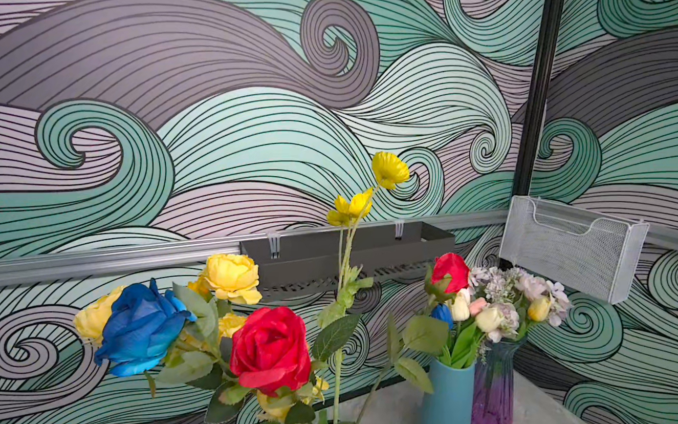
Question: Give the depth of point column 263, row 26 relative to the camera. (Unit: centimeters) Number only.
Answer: 59.5

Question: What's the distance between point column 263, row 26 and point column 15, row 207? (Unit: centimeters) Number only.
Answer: 44.0

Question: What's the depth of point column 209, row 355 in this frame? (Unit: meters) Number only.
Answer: 0.282

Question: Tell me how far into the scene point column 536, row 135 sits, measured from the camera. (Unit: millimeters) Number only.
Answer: 865

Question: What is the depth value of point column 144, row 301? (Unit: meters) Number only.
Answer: 0.253

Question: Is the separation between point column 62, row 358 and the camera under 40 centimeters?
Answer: no

